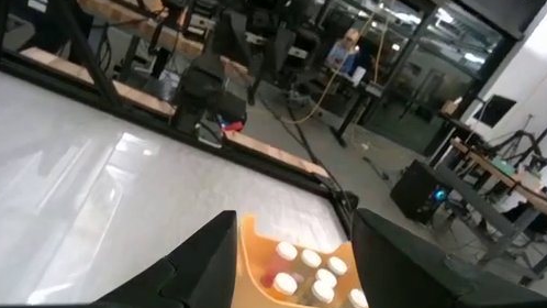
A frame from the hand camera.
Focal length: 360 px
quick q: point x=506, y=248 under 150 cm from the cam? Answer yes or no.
no
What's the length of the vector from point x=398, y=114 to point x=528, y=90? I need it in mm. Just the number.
1641
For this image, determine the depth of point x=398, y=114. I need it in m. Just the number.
5.216
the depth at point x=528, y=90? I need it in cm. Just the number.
475.7
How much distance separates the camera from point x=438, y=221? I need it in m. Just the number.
3.745
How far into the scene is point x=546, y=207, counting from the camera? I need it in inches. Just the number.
109.5
